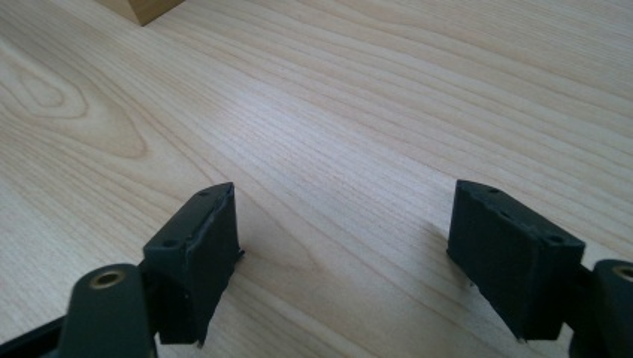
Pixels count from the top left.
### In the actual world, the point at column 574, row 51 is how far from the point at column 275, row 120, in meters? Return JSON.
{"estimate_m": 0.143}

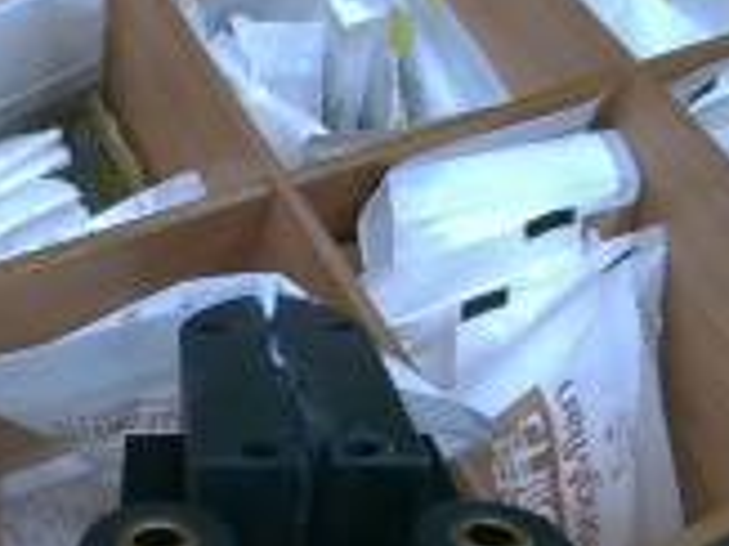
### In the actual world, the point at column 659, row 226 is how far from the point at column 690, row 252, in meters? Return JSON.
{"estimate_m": 0.007}

